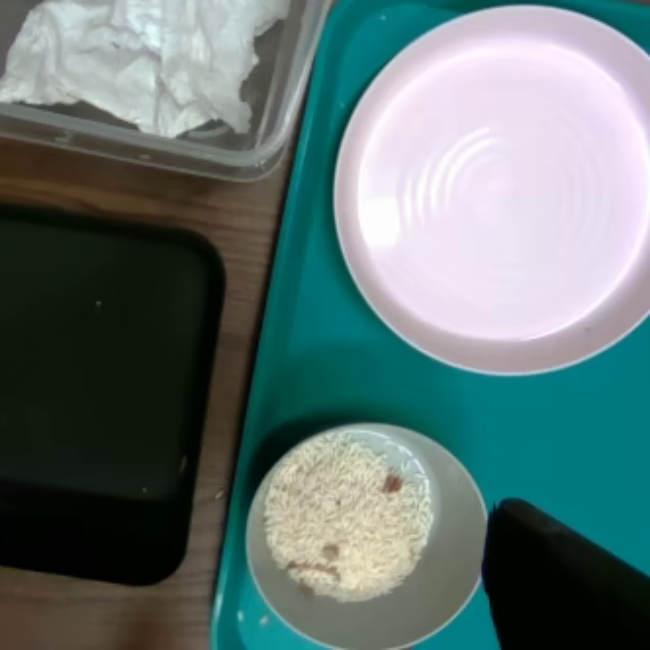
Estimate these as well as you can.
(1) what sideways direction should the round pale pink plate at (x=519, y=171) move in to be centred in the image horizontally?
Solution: left
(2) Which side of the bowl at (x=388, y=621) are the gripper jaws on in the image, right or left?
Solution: left
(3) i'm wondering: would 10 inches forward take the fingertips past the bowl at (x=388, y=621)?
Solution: yes
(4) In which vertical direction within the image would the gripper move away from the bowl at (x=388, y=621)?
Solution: up
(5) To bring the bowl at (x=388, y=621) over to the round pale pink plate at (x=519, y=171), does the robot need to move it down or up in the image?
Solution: up
